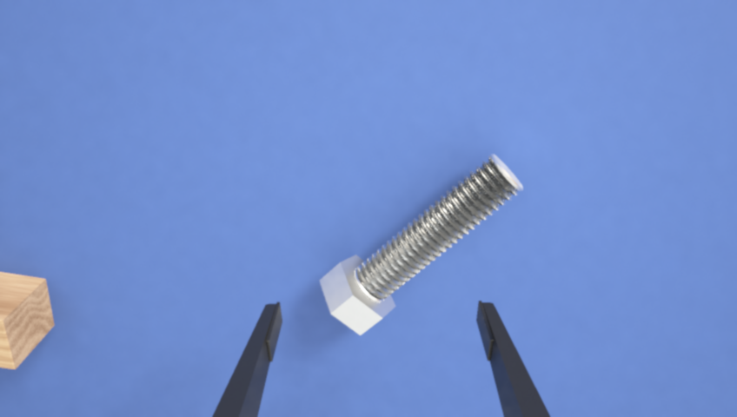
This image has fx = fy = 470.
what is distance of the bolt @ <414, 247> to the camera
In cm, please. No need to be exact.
20

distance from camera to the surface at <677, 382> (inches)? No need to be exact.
10

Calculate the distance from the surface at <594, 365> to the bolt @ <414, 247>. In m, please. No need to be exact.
0.14

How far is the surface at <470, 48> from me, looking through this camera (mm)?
181

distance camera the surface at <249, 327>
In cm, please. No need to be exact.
25

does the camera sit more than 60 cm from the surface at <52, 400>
No

